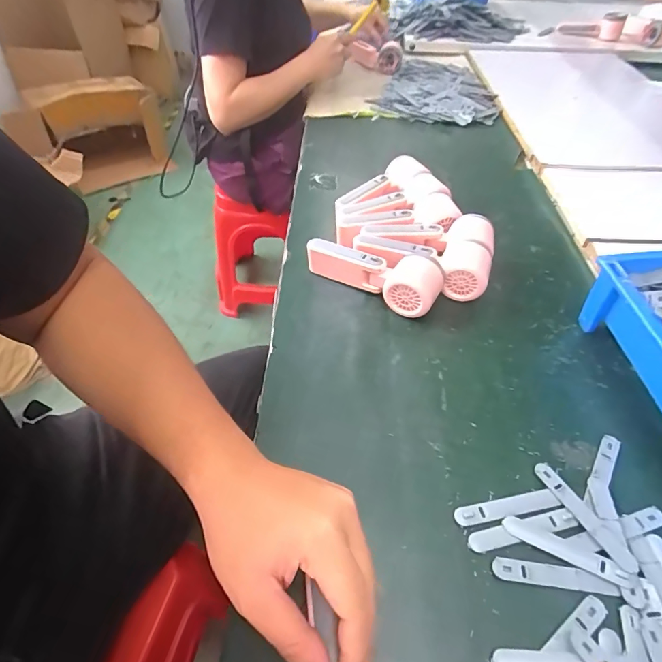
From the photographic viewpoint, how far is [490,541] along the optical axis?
0.313 metres

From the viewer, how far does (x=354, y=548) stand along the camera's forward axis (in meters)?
0.226

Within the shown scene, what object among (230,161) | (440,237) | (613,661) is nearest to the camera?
(613,661)

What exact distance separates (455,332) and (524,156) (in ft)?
1.547

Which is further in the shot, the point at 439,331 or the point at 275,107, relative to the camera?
the point at 275,107

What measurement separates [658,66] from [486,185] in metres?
0.784

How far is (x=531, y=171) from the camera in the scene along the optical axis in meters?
0.717

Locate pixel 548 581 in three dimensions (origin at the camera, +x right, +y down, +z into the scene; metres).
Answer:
(0.162, 0.186, 0.293)

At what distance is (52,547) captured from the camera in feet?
1.125

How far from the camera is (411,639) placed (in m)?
0.274

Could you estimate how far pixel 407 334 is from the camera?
0.469 metres

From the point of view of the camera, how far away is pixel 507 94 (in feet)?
4.248

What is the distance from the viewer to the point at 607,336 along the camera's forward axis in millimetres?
462

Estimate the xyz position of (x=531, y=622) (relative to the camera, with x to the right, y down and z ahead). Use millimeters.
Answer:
(141, 205, 276)

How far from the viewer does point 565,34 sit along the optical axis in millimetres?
1179

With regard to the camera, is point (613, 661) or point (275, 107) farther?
point (275, 107)

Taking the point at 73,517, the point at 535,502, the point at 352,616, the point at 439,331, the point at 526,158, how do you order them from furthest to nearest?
the point at 526,158 → the point at 439,331 → the point at 73,517 → the point at 535,502 → the point at 352,616

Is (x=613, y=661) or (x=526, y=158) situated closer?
(x=613, y=661)

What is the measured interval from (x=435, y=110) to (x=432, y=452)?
78.5cm

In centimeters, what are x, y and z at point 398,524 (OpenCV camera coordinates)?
(5.5, 15.6, 32.5)

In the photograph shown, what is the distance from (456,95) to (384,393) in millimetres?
767

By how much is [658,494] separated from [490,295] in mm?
268

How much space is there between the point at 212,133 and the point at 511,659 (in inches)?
45.42
